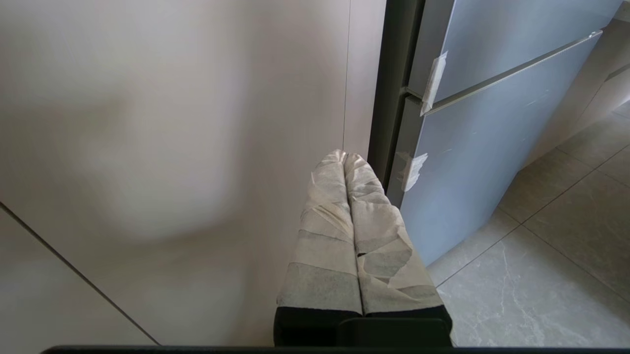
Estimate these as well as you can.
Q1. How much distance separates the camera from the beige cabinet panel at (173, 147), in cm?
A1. ~41.5 cm

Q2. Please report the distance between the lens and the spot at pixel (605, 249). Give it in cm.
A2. ~123.3 cm

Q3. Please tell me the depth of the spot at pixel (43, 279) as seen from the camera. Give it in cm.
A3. ~42.7 cm

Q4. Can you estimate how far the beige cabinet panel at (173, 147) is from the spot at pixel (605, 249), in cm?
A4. ~158.0 cm

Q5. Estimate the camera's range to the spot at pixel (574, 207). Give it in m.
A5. ~1.371 m

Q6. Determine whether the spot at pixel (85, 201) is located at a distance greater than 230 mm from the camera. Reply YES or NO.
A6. YES

